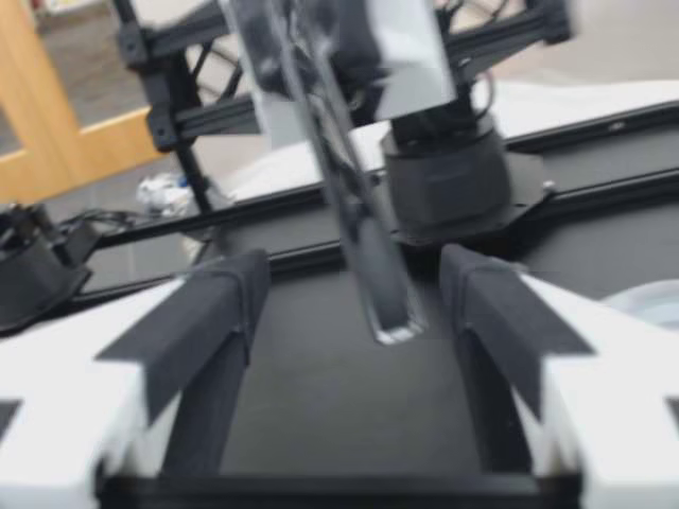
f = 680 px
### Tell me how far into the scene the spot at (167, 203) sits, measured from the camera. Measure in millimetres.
3261 mm

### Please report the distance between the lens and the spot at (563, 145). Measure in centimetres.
80 cm

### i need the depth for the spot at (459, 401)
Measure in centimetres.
48 cm

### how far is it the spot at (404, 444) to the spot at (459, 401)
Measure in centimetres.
5 cm

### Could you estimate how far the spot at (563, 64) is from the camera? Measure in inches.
37 in

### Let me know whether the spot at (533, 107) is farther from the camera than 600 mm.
yes

